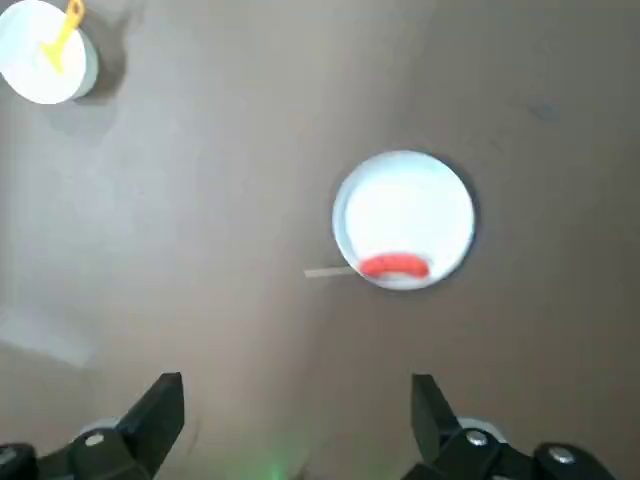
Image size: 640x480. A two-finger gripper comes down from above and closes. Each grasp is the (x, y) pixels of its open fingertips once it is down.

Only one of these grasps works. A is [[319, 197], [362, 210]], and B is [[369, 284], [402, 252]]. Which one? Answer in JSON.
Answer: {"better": "A", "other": "slips"}

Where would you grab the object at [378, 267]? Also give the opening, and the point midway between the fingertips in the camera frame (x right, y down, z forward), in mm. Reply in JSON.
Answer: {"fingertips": [[355, 285], [392, 237]], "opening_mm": 88, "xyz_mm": [74, 29, 550]}

